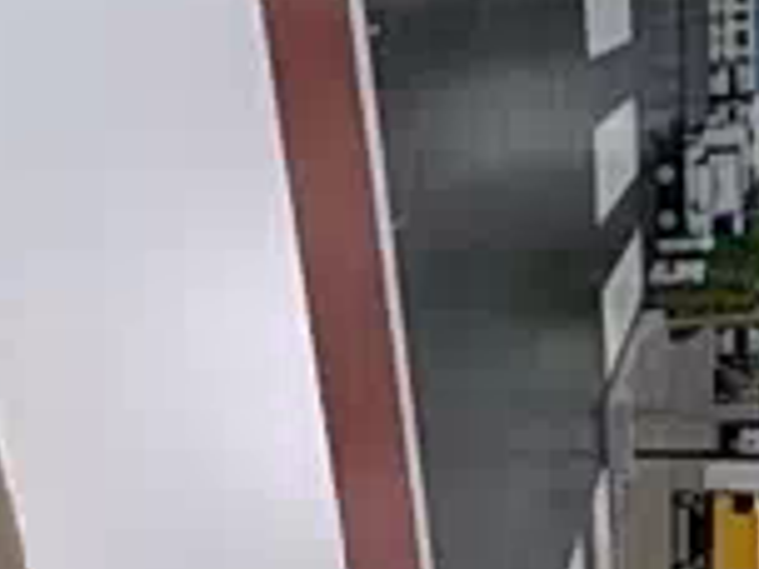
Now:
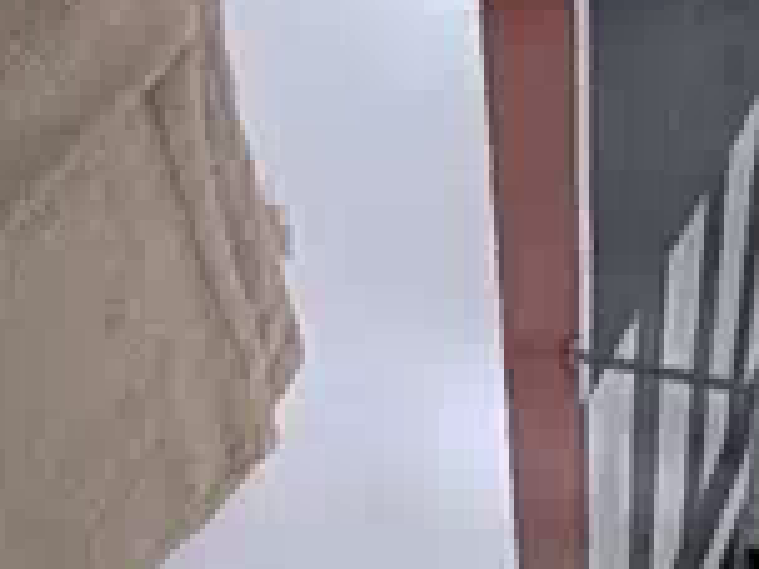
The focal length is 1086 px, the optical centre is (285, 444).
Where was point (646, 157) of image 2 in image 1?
out of view
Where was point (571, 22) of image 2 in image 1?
[407, 497]
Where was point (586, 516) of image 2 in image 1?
out of view
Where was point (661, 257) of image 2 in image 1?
out of view
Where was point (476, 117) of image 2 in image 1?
out of view
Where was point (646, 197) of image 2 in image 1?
out of view
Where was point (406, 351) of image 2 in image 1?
out of view
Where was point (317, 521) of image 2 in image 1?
out of view
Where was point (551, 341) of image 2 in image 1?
out of view
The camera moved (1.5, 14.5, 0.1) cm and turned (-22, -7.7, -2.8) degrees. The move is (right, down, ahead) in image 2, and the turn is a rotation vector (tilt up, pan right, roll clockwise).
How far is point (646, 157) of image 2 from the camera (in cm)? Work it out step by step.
Same point in image 1: out of view, so can't triangulate
Estimated depth ≈ 383.2 cm
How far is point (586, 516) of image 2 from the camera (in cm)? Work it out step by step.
Same point in image 1: out of view, so can't triangulate
Estimated depth ≈ 424.9 cm
